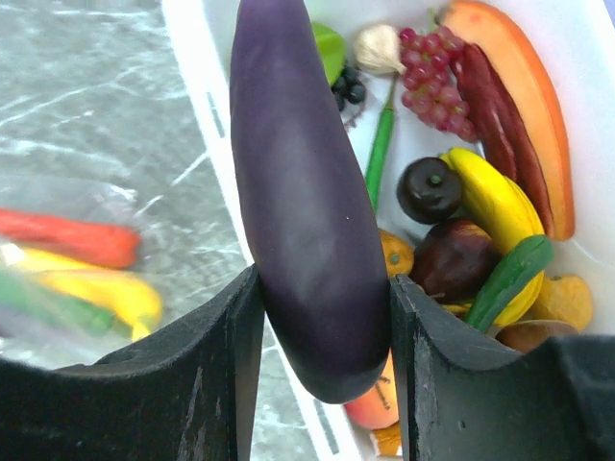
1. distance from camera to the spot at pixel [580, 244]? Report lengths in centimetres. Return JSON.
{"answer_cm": 38.5}
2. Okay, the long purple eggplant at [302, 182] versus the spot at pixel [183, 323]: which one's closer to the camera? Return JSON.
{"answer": "spot at pixel [183, 323]"}
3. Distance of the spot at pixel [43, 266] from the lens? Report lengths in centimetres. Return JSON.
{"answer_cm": 33.6}
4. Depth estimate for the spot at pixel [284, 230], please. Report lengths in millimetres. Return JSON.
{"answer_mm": 126}
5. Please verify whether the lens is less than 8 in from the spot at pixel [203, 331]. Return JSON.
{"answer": true}
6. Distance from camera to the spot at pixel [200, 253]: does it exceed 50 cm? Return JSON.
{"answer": false}
